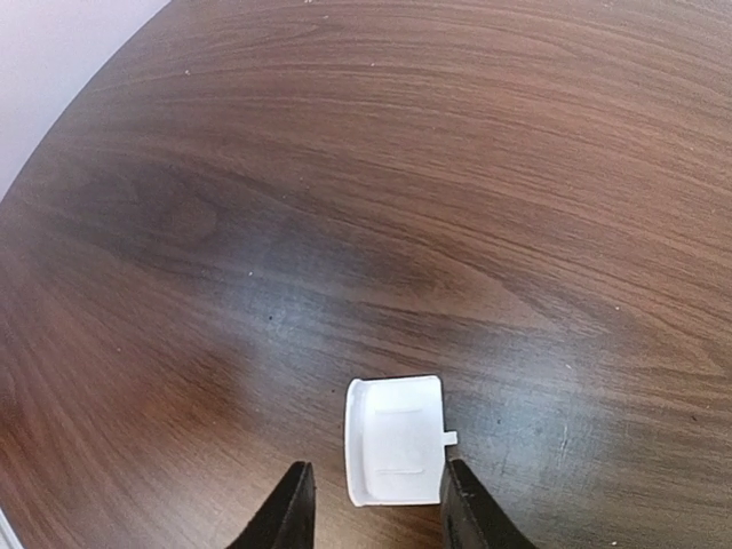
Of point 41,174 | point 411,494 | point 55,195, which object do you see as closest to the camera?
point 411,494

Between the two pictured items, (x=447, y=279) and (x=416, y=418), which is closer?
(x=416, y=418)

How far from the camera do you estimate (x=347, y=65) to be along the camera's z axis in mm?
247

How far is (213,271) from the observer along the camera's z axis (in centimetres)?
19.4

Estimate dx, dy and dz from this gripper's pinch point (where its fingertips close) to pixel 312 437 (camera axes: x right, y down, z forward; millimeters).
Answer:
(-25, 12, 54)

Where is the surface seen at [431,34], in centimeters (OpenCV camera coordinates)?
(4.4, -17.2, 24.4)

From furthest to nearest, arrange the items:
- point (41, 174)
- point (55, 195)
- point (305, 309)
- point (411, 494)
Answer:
point (41, 174), point (55, 195), point (305, 309), point (411, 494)

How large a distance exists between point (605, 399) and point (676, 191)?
0.113 meters

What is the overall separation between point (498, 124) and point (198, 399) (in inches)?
8.16

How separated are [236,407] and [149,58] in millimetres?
439

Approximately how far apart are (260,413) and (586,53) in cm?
28.8

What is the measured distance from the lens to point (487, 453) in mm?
128

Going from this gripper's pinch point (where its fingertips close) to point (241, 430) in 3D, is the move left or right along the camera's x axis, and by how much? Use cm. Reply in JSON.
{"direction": "left", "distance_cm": 5.8}

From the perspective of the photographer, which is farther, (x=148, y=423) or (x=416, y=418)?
(x=148, y=423)

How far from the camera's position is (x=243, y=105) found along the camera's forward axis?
0.255 m

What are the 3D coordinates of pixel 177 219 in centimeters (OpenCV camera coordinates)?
(-12.0, -3.3, 22.0)

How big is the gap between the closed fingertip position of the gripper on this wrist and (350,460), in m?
0.047

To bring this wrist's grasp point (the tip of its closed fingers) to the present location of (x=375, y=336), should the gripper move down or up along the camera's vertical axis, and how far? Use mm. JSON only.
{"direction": "up", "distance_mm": 28}

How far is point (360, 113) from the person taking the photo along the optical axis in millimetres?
219

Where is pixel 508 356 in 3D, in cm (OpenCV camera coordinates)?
(5.3, 3.3, 14.2)

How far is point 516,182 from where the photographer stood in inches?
6.85

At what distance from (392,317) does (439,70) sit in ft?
0.536

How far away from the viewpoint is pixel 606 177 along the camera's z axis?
163 mm

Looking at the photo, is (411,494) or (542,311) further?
(542,311)

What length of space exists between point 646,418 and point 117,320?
0.273 meters

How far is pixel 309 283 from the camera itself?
0.177 meters

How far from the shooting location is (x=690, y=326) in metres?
0.125
